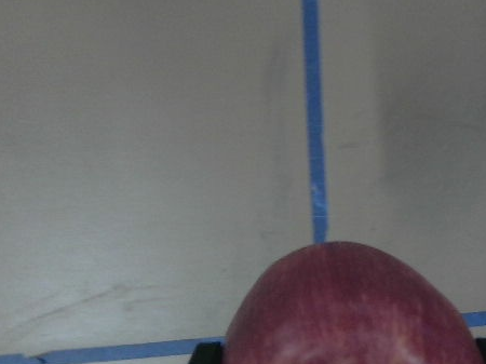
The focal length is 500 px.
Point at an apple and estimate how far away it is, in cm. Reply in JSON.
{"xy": [346, 346], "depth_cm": 12.3}
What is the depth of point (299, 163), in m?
0.309
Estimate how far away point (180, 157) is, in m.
0.304
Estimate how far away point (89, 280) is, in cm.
30.9
